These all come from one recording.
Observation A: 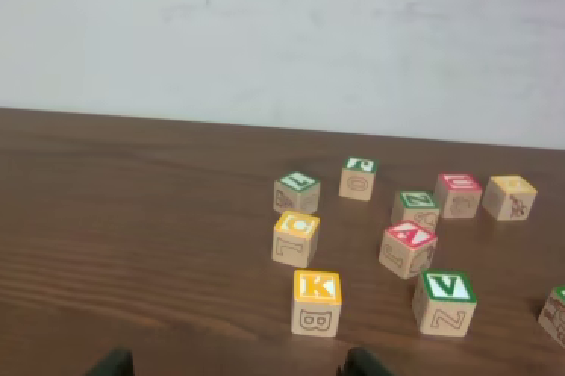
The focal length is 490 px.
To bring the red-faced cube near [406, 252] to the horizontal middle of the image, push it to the left.
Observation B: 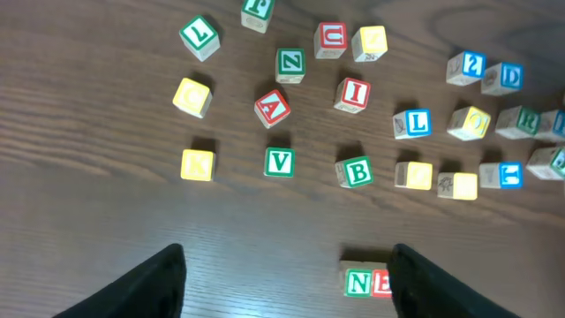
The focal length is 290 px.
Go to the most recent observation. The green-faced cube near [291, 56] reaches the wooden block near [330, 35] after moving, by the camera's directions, 0.044 metres right, 0.026 metres up and 0.007 metres forward.
